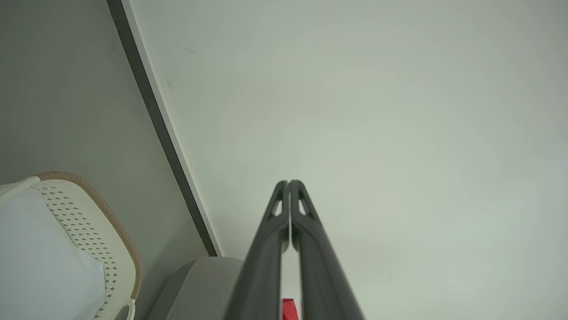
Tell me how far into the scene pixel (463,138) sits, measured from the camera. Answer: roughly 64.7 centimetres
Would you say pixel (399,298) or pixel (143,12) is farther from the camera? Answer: pixel (399,298)
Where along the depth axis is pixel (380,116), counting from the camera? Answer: roughly 63.8 centimetres
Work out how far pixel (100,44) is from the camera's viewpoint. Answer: roughly 52.2 centimetres
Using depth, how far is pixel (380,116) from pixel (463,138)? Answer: roughly 27.4 centimetres
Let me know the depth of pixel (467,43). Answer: roughly 52.6 centimetres
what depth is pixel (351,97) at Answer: roughly 61.8 centimetres
